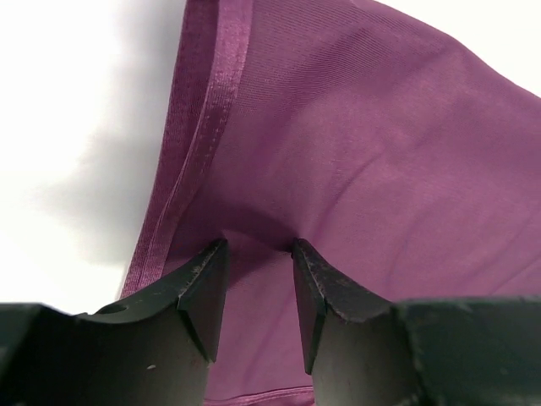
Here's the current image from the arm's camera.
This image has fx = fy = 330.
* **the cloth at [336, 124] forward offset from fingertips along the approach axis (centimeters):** 3
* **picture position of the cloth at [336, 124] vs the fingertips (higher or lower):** higher
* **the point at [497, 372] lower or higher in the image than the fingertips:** lower
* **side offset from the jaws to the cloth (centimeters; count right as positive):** 3
